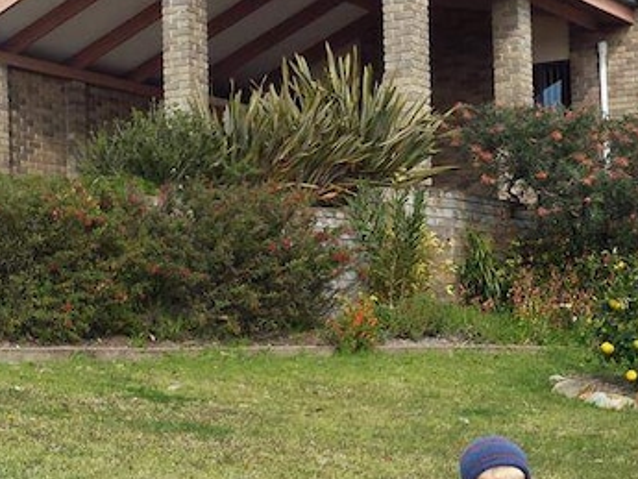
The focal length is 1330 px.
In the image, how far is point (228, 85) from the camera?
23.8 meters

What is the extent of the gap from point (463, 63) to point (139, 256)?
10812 millimetres

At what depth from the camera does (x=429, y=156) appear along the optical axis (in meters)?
15.5

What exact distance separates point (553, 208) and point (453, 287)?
1.46m

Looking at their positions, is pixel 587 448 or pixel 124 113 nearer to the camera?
pixel 587 448

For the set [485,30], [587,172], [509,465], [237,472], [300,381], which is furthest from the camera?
[485,30]

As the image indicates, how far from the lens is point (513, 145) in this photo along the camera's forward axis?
14.6 meters

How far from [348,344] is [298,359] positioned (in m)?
0.61

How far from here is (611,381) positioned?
34.3 ft

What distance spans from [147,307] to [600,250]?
16.2 ft

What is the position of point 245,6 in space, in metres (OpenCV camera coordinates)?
(-1.14, -3.65, 21.25)

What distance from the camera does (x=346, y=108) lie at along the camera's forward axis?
14.6 meters

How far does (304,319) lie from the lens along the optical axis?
502 inches

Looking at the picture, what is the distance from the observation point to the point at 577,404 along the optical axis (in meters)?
10.1

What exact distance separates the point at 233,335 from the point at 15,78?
9901mm

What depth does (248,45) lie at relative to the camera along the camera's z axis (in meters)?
22.8

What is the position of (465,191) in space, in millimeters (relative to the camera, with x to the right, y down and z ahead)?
(1728, -571, 15656)

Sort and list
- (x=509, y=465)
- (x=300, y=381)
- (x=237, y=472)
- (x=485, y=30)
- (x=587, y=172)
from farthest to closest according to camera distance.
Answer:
1. (x=485, y=30)
2. (x=587, y=172)
3. (x=300, y=381)
4. (x=237, y=472)
5. (x=509, y=465)

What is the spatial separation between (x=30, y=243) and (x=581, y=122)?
236 inches

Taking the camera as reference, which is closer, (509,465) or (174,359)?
(509,465)

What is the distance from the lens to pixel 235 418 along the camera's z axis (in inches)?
356

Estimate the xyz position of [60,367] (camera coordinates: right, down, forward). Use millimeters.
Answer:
(-2063, 1030, 10974)

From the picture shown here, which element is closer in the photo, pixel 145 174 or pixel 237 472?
pixel 237 472
